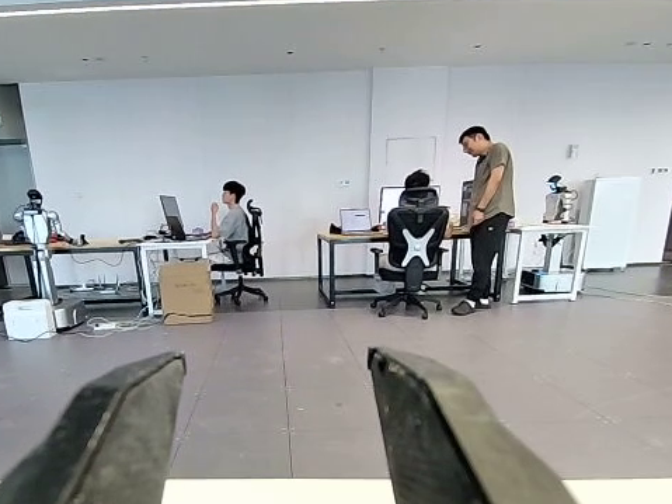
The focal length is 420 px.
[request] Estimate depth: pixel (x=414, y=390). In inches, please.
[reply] about 2.9 in
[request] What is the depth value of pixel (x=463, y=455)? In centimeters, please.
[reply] about 5.9 cm
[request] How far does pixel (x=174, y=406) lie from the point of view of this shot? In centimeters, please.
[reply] about 8.5 cm
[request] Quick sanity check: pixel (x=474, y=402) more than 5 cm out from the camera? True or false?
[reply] true
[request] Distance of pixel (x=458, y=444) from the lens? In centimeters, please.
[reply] about 6.0 cm
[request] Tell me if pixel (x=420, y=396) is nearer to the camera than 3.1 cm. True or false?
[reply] false
